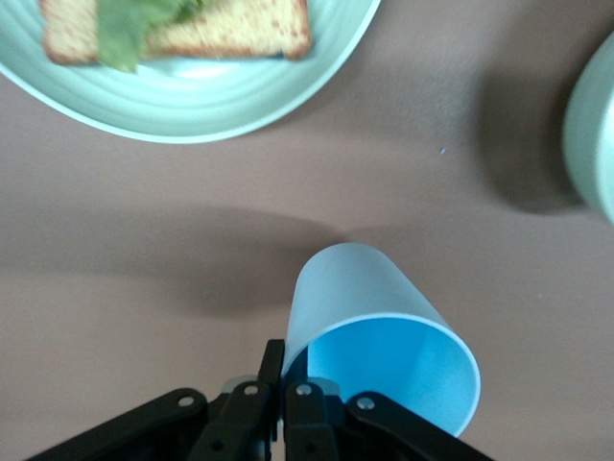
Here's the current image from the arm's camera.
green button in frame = no
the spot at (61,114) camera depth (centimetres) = 19
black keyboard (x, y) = not visible
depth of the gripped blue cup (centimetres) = 21
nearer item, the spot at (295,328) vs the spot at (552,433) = spot at (295,328)
